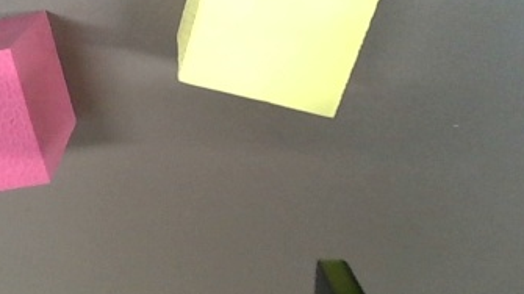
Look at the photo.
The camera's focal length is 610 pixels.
(1) Would the yellow block at (280,17) be to the right of the fingers in this picture? (Y/N)
Solution: Y
(2) Looking at the photo, should the gripper move up or down to increase its distance from the yellow block at (280,17)?
Solution: down
